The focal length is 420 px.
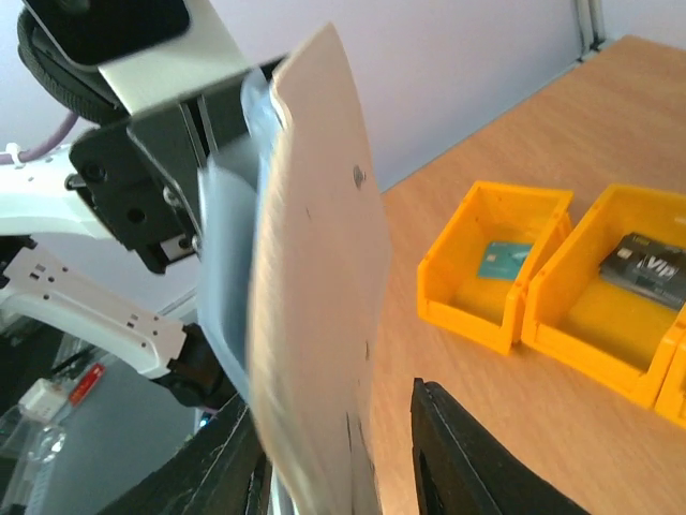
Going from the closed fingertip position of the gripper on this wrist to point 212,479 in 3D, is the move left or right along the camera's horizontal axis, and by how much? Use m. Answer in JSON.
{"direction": "left", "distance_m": 0.018}

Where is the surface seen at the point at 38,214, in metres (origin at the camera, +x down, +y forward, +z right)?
(-0.029, 0.299, -0.217)

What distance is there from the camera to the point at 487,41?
685mm

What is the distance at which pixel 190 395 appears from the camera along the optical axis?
0.518m

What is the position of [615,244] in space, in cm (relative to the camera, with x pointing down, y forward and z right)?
(-1.1, 44.2, 29.2)

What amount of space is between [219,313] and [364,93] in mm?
684

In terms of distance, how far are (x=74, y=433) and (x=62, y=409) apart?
89mm

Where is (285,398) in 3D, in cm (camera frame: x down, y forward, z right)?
(2.4, 6.9, -0.9)

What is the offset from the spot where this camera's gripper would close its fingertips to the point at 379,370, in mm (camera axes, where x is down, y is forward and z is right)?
(110, 426, 49)

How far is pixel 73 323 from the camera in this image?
0.433 meters

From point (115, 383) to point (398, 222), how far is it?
62.4 cm

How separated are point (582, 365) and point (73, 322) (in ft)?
1.628

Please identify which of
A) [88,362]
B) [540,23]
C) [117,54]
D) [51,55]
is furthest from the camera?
[88,362]

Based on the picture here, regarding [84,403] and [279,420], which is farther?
[84,403]

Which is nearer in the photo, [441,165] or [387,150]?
[441,165]

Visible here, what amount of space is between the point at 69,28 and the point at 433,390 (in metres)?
0.143

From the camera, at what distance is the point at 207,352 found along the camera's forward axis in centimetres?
52.9

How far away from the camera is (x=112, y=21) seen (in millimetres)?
128

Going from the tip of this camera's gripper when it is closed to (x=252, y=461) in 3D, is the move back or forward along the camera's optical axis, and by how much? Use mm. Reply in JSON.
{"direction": "back", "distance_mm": 20}

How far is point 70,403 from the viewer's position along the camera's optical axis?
83.8 centimetres

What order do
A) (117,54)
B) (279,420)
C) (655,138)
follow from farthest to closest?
(655,138)
(117,54)
(279,420)

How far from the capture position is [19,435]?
753mm

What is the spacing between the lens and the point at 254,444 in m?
0.074

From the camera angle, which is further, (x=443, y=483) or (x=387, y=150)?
(x=387, y=150)

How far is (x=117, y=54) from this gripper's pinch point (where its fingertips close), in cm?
12.9

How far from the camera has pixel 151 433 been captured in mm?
667

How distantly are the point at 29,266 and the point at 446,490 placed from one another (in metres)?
0.469
